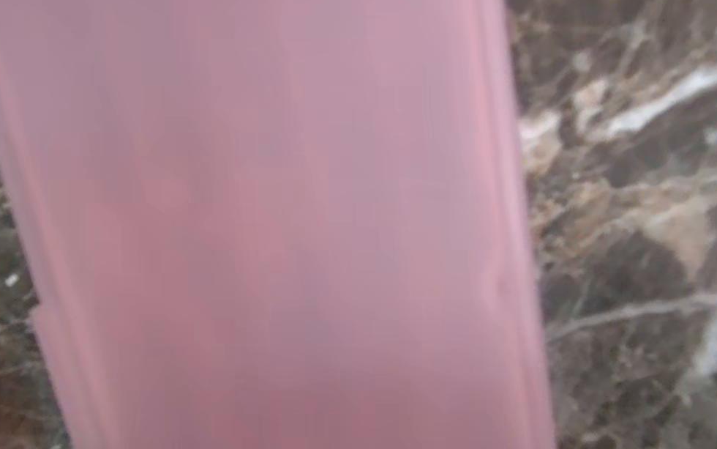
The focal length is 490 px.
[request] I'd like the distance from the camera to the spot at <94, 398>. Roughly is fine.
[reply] 4 inches
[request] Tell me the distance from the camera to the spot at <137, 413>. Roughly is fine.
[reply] 4 inches
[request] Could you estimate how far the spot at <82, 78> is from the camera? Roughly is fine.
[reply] 3 inches
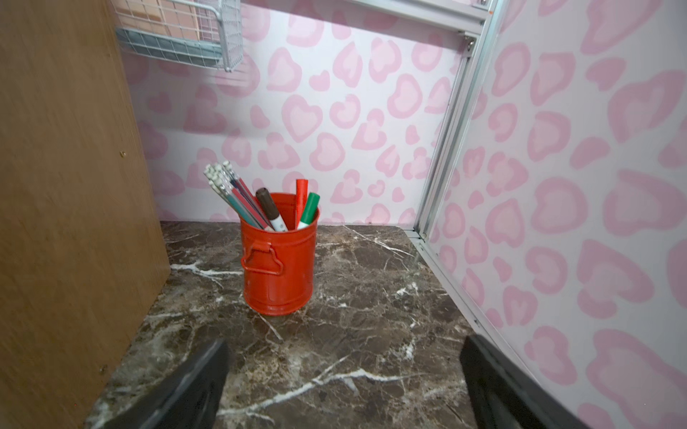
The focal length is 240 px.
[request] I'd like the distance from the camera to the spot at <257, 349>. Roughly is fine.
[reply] 10 inches
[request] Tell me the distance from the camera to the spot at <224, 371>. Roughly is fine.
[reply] 4 inches
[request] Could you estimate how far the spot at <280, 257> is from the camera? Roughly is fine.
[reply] 10 inches
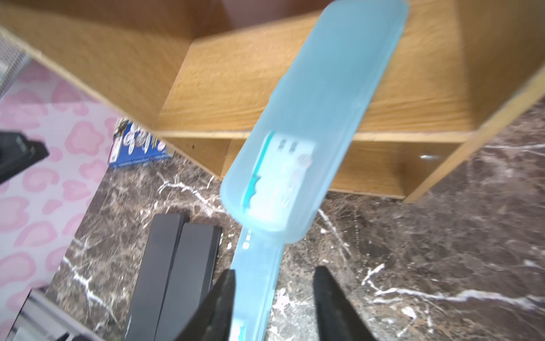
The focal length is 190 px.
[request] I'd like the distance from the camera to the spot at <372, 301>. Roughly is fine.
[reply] 10 inches
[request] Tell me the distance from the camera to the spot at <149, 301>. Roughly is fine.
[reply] 12 inches
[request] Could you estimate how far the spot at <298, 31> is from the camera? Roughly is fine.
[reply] 8 inches
